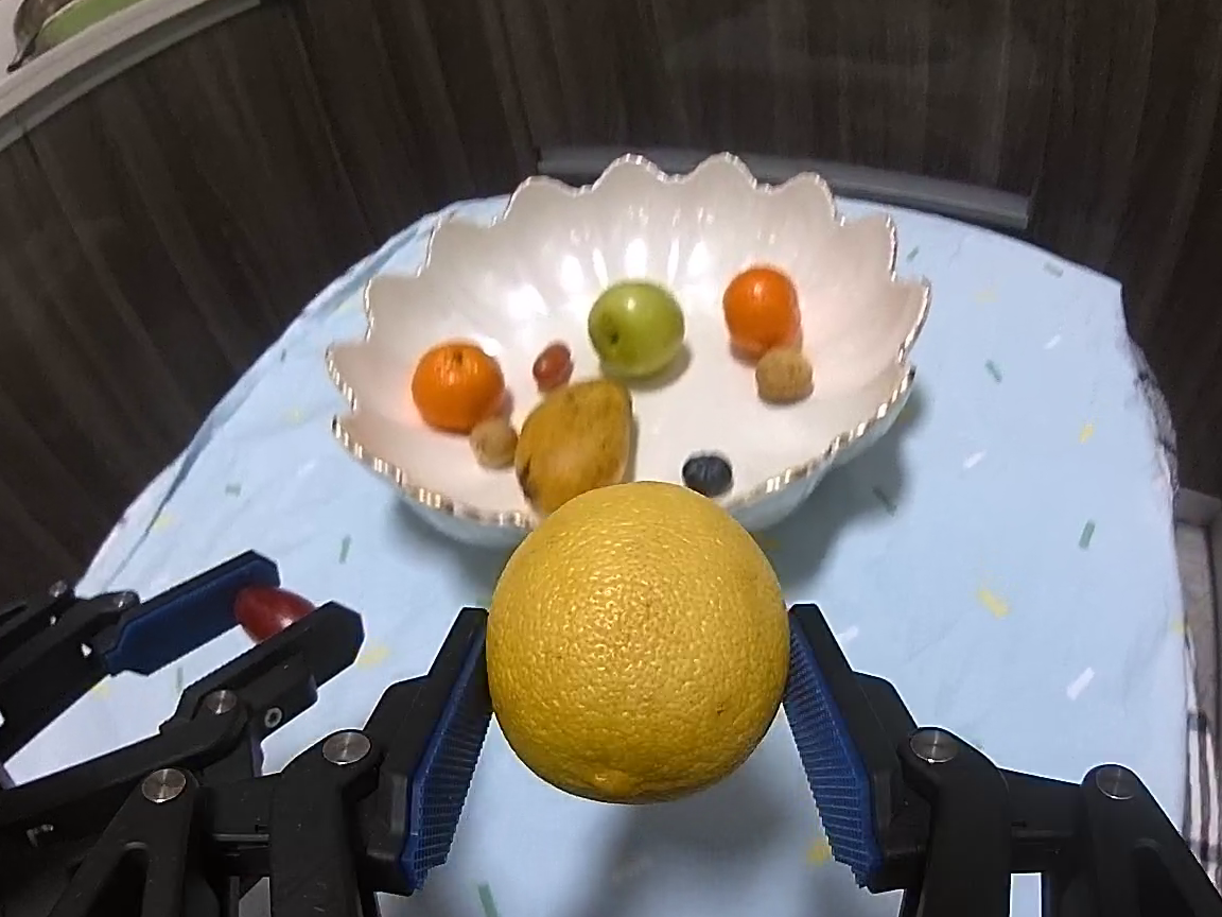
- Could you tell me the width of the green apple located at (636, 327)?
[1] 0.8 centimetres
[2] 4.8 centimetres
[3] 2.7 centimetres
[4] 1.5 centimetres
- 2
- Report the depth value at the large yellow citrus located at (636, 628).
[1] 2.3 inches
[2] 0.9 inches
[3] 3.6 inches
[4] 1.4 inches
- 3
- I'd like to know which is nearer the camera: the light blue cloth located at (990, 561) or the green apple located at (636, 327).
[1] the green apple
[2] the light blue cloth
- 2
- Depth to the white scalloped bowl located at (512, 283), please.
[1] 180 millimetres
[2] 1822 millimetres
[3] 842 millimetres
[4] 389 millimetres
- 4
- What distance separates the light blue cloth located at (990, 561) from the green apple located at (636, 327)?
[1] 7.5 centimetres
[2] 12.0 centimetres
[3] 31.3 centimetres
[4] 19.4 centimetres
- 4
